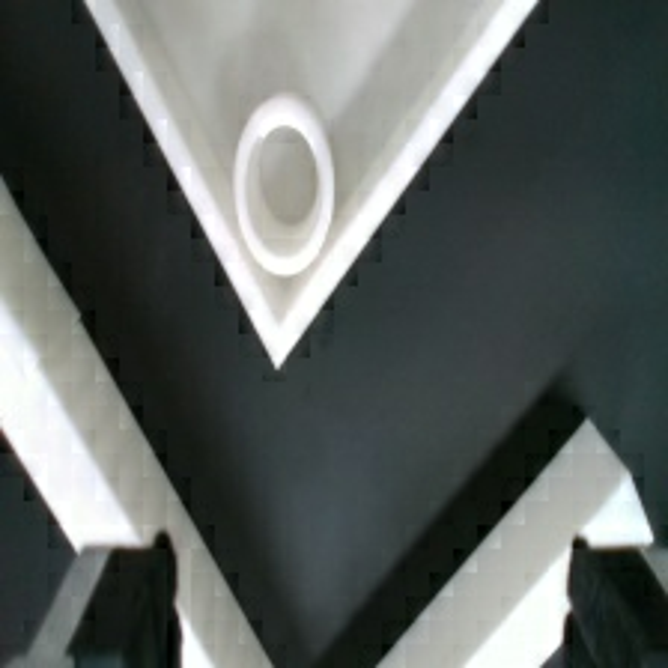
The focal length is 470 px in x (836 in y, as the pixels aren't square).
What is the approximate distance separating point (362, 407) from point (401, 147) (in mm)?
64

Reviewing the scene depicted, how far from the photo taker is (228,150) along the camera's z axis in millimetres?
181

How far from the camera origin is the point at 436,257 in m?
0.193

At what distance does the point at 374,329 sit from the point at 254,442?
58 millimetres

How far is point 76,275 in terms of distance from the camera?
18.7 centimetres

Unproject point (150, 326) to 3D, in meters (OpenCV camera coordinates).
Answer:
(-0.076, -0.001, 0.192)

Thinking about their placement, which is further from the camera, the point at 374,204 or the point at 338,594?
the point at 338,594

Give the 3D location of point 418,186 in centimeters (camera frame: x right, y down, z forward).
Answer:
(3.2, -3.2, 18.8)

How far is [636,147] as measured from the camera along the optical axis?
189 millimetres

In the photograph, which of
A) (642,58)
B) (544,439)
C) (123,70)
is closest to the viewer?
(123,70)

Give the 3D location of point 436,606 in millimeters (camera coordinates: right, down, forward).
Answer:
(45, 71, 215)

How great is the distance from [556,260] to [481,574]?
81 millimetres

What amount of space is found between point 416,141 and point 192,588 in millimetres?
129

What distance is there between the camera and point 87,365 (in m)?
0.182

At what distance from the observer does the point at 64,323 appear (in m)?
0.179

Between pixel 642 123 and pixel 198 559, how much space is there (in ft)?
0.669

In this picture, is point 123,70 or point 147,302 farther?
point 147,302

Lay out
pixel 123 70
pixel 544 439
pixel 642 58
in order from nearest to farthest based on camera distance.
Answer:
pixel 123 70, pixel 642 58, pixel 544 439

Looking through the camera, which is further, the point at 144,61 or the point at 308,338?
the point at 308,338

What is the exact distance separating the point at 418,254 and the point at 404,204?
0.044 feet

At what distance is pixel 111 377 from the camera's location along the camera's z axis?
0.194 m

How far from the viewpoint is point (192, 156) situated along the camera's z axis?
0.165 meters

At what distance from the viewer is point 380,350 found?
0.197 metres
